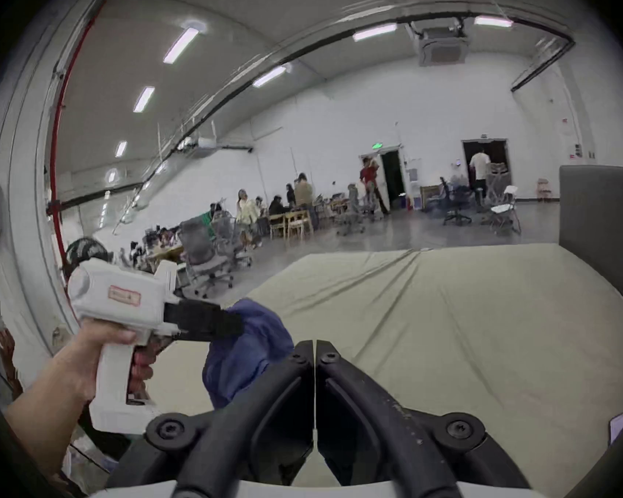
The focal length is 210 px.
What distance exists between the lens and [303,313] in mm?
874

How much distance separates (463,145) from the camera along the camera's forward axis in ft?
15.407

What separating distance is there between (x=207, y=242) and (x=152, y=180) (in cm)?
673.8

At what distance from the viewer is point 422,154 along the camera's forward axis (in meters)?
5.540

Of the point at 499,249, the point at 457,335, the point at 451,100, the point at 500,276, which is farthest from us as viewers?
the point at 451,100

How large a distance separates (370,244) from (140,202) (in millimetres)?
9154

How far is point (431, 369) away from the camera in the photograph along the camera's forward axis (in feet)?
1.388

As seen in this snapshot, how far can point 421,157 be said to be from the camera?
5592mm

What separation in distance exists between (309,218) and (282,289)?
458.8cm

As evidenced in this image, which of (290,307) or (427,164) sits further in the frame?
(427,164)

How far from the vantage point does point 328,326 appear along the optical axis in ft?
2.425

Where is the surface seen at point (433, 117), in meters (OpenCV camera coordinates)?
(3.785, -4.176, 4.951)

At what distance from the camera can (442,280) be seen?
83.9 centimetres

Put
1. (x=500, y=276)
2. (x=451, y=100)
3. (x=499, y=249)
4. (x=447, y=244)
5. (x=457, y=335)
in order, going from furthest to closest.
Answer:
(x=451, y=100) > (x=447, y=244) > (x=499, y=249) > (x=500, y=276) > (x=457, y=335)

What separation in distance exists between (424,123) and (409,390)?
23.827ft

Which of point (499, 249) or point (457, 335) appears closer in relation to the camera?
point (457, 335)

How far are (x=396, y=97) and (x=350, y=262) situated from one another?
692.3 cm

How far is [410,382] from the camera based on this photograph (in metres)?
0.408

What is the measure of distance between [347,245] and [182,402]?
373.7 cm

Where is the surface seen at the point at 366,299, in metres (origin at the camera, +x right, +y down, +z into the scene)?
(0.237, 0.220, 0.859)

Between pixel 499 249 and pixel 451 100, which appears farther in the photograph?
pixel 451 100

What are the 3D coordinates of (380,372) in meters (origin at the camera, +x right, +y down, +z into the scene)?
(0.183, 0.331, 0.473)

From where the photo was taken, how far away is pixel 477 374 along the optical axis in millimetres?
342
